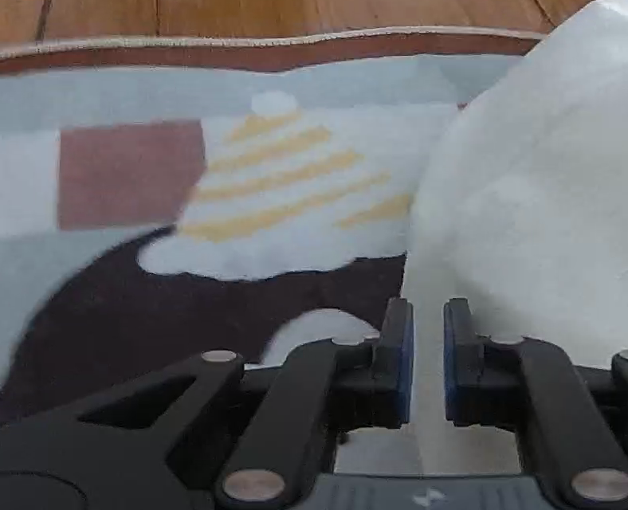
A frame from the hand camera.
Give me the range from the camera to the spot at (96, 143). Maybe 0.249 m.
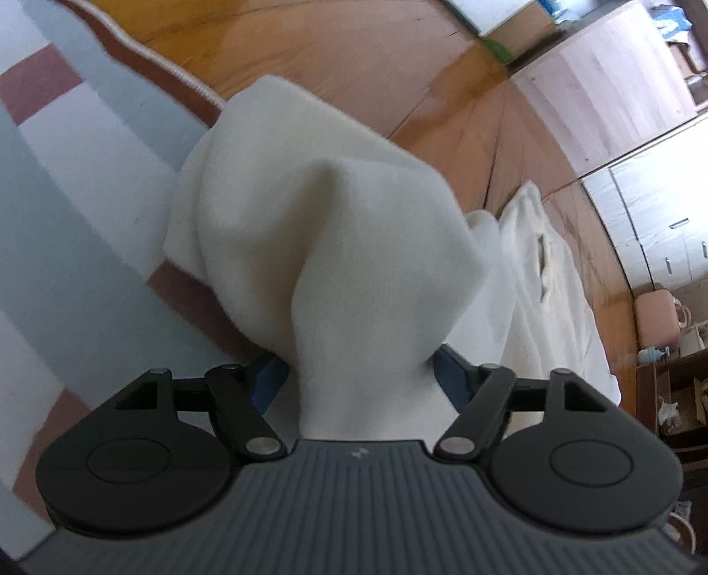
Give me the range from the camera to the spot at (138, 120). Maybe 0.139 m.
